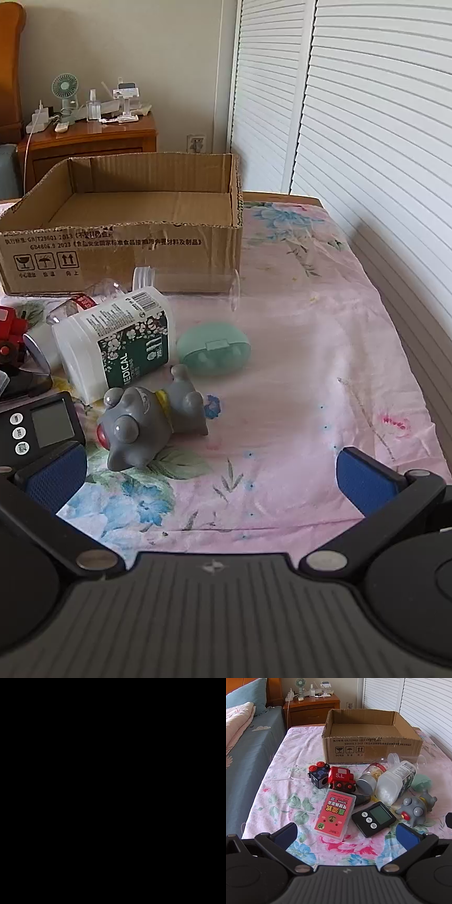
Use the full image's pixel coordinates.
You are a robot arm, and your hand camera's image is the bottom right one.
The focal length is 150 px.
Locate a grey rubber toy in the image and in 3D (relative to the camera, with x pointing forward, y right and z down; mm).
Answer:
(415, 808), at (233, 131, 31)

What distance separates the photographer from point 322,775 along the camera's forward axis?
311 mm

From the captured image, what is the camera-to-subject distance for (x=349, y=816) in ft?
0.829

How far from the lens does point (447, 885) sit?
0.039 metres

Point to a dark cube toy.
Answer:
[318,776]

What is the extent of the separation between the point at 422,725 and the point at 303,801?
710 millimetres

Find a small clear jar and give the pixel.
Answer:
(369,778)

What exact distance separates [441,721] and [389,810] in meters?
0.555

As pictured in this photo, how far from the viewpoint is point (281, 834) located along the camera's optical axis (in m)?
0.109

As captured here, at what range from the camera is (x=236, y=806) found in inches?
15.60

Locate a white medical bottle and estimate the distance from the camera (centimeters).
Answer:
(395, 782), 24.5 centimeters

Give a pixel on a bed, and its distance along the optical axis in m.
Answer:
(227,749), 0.617 m

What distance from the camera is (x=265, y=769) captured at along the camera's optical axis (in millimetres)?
651

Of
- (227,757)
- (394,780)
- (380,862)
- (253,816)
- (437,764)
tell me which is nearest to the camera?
(380,862)

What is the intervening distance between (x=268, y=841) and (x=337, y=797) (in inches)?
7.61

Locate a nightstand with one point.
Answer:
[312,707]

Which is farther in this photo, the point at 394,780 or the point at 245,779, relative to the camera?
the point at 245,779

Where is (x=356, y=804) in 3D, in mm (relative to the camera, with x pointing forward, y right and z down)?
(278, 32, 25)

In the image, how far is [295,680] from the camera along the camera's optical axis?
3.773ft

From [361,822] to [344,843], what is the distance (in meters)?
0.047

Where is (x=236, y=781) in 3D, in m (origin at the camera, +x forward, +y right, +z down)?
(0.474, -0.386, -0.034)

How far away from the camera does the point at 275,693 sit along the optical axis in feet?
3.486

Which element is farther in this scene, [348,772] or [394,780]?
[348,772]
